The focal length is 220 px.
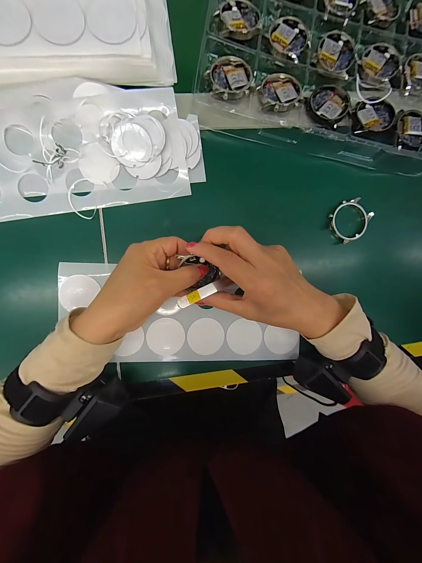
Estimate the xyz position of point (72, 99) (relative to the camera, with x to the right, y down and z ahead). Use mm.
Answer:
(-142, -187, 229)

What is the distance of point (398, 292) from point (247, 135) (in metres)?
0.504

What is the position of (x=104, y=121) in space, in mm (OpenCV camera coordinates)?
(-111, -167, 233)

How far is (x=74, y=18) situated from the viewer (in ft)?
0.671

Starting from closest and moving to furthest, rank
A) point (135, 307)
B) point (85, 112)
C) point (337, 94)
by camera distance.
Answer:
1. point (135, 307)
2. point (85, 112)
3. point (337, 94)

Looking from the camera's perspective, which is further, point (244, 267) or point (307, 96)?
point (307, 96)

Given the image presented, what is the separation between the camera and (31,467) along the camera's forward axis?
0.196 m

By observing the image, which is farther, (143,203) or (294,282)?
(143,203)

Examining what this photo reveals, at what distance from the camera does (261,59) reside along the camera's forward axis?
0.262 meters

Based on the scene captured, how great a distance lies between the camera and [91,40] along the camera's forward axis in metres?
0.208

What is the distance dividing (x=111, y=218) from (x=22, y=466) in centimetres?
24.3

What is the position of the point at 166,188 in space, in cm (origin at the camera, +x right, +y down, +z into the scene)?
(-5.0, -10.5, 25.3)

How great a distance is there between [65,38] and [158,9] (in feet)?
0.377

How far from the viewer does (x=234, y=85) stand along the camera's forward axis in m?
0.242

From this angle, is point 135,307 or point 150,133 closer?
point 135,307

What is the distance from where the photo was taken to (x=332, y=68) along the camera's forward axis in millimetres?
262

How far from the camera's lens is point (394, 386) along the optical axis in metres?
0.231

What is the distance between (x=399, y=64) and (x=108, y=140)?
354mm

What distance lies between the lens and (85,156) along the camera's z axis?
0.237 metres

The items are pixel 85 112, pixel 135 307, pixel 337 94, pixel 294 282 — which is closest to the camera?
pixel 135 307

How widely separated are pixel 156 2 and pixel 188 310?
0.342 m

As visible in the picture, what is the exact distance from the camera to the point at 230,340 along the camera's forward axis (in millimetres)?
266

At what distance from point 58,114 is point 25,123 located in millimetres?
34
